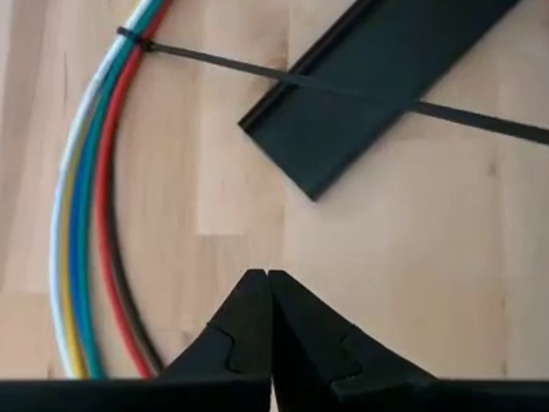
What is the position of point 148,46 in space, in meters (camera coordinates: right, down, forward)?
(-0.067, -0.085, 0.231)

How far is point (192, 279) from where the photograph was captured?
8.35 inches

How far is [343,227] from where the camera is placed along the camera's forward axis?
19.8cm

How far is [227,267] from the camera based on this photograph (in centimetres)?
20.9

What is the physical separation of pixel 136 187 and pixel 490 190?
16.3 cm

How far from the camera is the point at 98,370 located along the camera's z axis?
8.52 inches

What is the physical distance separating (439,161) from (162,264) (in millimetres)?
135

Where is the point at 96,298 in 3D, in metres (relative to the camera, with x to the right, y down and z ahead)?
(-0.093, 0.048, 0.224)

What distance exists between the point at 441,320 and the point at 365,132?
3.34 inches

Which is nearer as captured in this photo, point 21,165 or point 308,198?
point 308,198

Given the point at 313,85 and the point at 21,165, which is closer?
the point at 313,85

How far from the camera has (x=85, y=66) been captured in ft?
0.803

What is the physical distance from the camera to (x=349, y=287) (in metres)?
0.194

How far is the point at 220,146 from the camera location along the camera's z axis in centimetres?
21.8

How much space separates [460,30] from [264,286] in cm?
15.9

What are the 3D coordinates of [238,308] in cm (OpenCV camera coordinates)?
(-0.7, 1.9, 8.2)

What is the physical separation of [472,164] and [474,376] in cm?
8.5

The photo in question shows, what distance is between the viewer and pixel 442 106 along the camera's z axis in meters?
0.195

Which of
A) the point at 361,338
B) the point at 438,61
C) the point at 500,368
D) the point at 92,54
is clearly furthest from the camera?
the point at 92,54

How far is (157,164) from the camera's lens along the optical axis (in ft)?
0.739

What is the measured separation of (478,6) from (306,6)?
7.4 cm

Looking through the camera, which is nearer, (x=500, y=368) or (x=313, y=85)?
(x=500, y=368)

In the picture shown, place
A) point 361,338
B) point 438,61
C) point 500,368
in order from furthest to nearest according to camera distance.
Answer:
point 438,61
point 500,368
point 361,338
